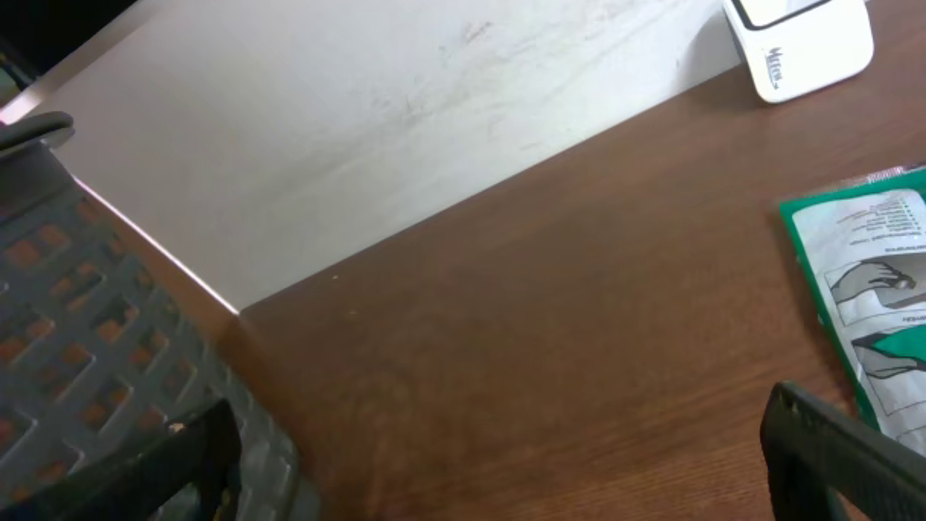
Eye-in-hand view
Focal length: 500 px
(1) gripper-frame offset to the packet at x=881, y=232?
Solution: 212 mm to the right, then 37 mm down, then 170 mm forward.
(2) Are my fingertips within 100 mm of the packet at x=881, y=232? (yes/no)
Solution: No.
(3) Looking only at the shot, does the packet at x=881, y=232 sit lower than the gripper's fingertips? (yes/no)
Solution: No.
